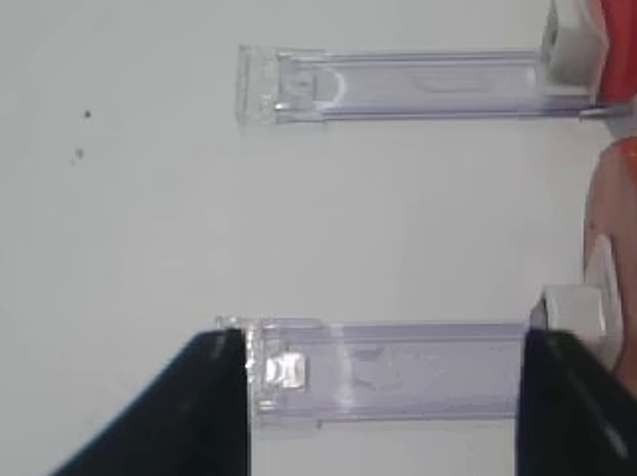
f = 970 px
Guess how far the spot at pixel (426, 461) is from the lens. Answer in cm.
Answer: 32.9 centimeters.
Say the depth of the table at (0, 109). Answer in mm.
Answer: 427 millimeters.
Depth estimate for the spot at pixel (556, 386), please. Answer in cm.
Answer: 10.2 centimeters.
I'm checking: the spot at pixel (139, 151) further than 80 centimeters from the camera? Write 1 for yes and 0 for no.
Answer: 0
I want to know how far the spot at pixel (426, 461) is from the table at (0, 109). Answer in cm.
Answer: 23.8 centimeters.
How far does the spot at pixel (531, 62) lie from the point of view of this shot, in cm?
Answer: 40.9 centimeters.
